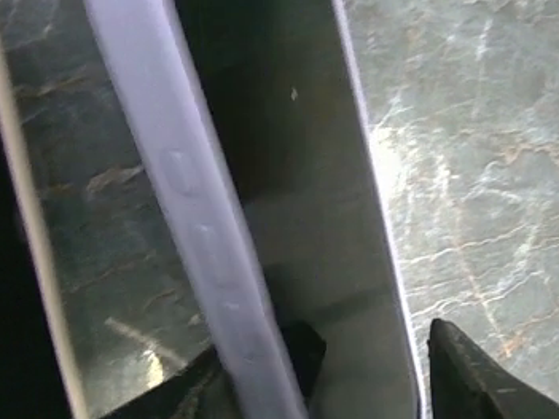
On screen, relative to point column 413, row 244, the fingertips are lower.
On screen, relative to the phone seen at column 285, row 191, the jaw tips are lower.
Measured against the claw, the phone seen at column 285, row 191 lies left.
